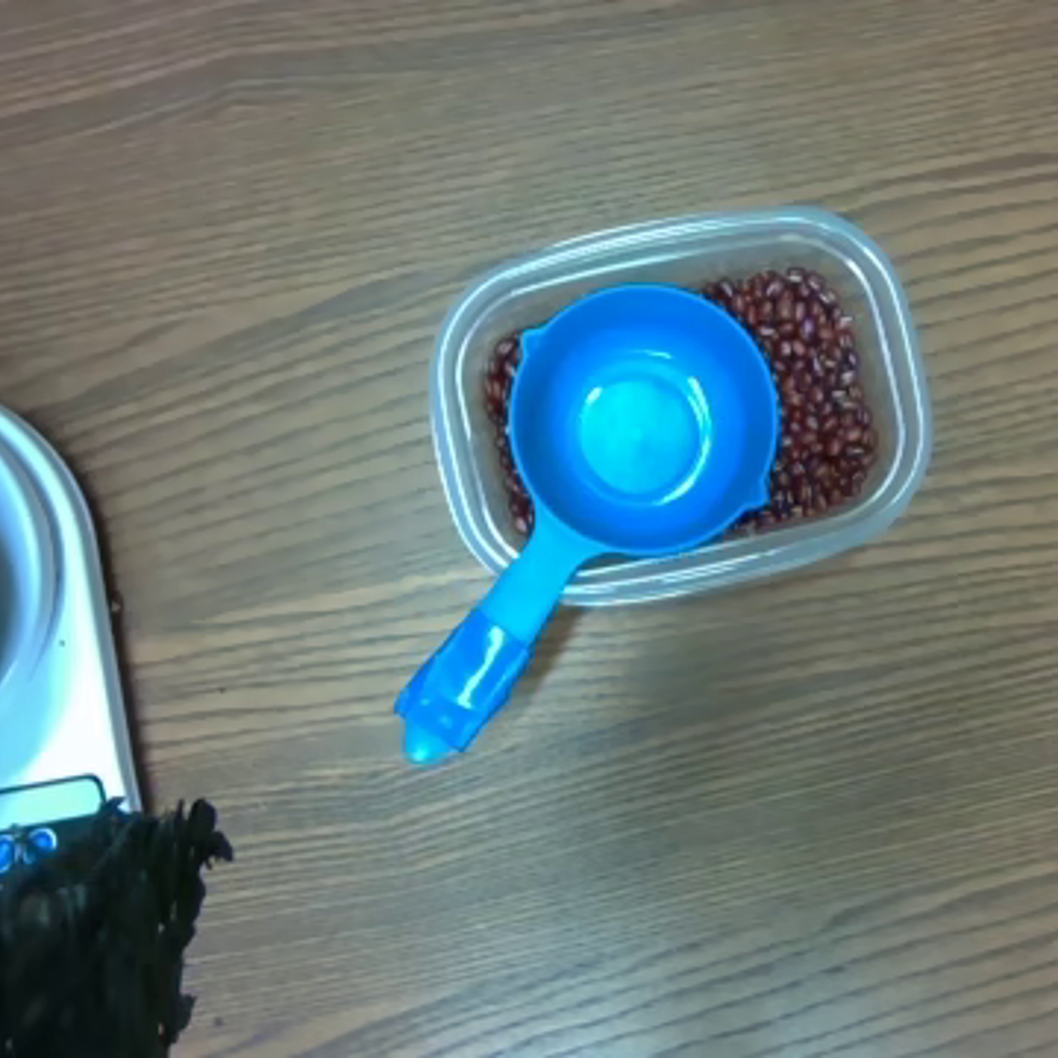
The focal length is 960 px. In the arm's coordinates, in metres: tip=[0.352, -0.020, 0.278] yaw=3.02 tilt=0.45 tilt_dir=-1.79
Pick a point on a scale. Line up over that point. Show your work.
Scale: pixel (39, 765)
Where the gripper would land: (638, 626)
Gap right in the image ≈ -0.224 m
Gap up in the image ≈ -0.052 m
Image right, in the arm's axes = (cos(yaw), sin(yaw)) = (cos(3.02), sin(3.02)) = (-0.993, 0.121)
Image up, in the arm's axes = (-sin(yaw), cos(yaw)) = (-0.121, -0.993)
Move = gap right * image right + gap up * image up = -0.224 * (-0.993, 0.121) + (-0.052) * (-0.121, -0.993) = (0.229, 0.025) m
Target = tip + move = (0.352, -0.020) + (0.229, 0.025) = (0.581, 0.005) m
Distance to move = sqrt(0.229^2 + 0.025^2) = 0.230 m
Lined up before the move (within 0.02 m)? 0.230 >= 0.02, so no
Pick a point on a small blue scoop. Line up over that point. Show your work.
Small blue scoop: pixel (648, 407)
Where the gripper would land: (638, 626)
Gap right in the image ≈ 0.002 m
Gap up in the image ≈ 0.081 m
Image right, in the arm's axes = (cos(yaw), sin(yaw)) = (cos(3.02), sin(3.02)) = (-0.993, 0.121)
Image up, in the arm's axes = (-sin(yaw), cos(yaw)) = (-0.121, -0.993)
Move = gap right * image right + gap up * image up = 0.002 * (-0.993, 0.121) + 0.081 * (-0.121, -0.993) = (-0.012, -0.080) m
Target = tip + move = (0.352, -0.020) + (-0.012, -0.080) = (0.340, -0.100) m
Distance to move = sqrt((-0.012)^2 + (-0.080)^2) = 0.081 m
Lined up before the move (within 0.02 m)? 0.081 >= 0.02, so no
